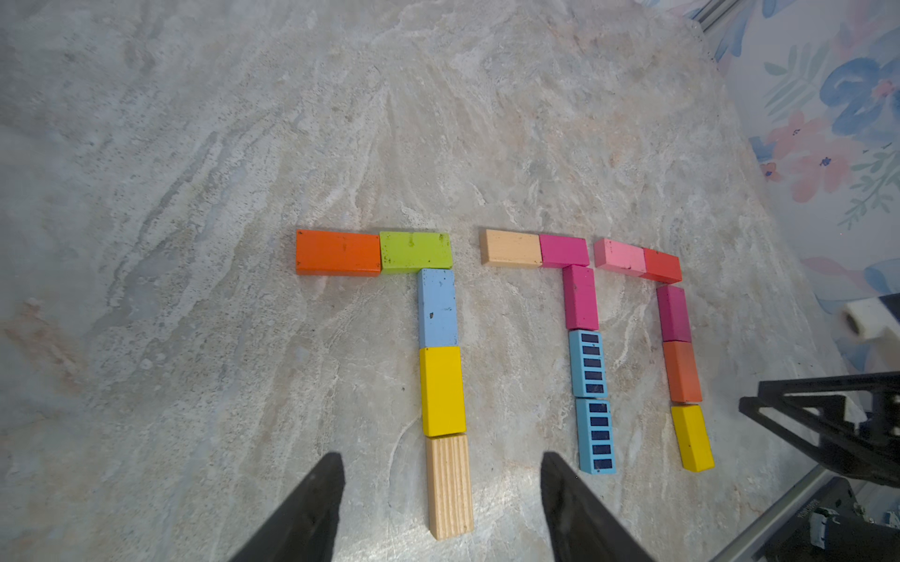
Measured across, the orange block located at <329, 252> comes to 1.2 inches.
